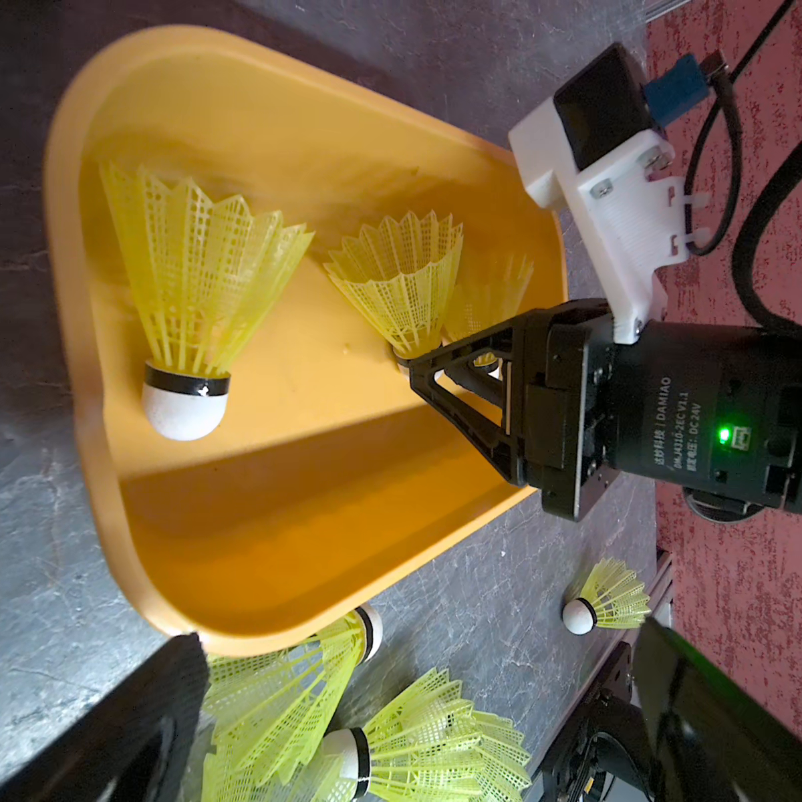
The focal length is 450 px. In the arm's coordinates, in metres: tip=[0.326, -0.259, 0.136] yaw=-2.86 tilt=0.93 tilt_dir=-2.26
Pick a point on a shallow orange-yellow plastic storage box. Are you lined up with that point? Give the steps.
Shallow orange-yellow plastic storage box: at (260, 524)
Going straight down, the gripper lands at: (188, 536)
Error right in the picture: about 0.026 m
Error up in the picture: about 0.001 m
Picture right, in the arm's axes = (cos(yaw), sin(yaw)) = (cos(-2.86), sin(-2.86)) = (-0.961, -0.278)
Picture up, in the arm's axes = (-sin(yaw), cos(yaw)) = (0.278, -0.961)
Move = error right * picture right + error up * picture up = 0.026 * (-0.961, -0.278) + 0.001 * (0.278, -0.961) = (-0.025, -0.008) m
Goal = tip + move = (0.326, -0.259) + (-0.025, -0.008) = (0.301, -0.267) m
Length of the move = sqrt((-0.025)^2 + (-0.008)^2) = 0.026 m
Lined up (within 0.02 m)? 0.026 >= 0.02, so no
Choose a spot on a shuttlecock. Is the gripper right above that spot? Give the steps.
Shuttlecock: at (611, 603)
Going straight down, the gripper lands at: (188, 536)
Error right in the picture: about 0.361 m
Error up in the picture: about -0.129 m
Picture right, in the arm's axes = (cos(yaw), sin(yaw)) = (cos(-2.86), sin(-2.86)) = (-0.961, -0.278)
Picture up, in the arm's axes = (-sin(yaw), cos(yaw)) = (0.278, -0.961)
Move = error right * picture right + error up * picture up = 0.361 * (-0.961, -0.278) + (-0.129) * (0.278, -0.961) = (-0.383, 0.024) m
Goal = tip + move = (0.326, -0.259) + (-0.383, 0.024) = (-0.057, -0.235) m
Length of the move = sqrt((-0.383)^2 + 0.024^2) = 0.384 m
Lined up (within 0.02 m)? 0.384 >= 0.02, so no
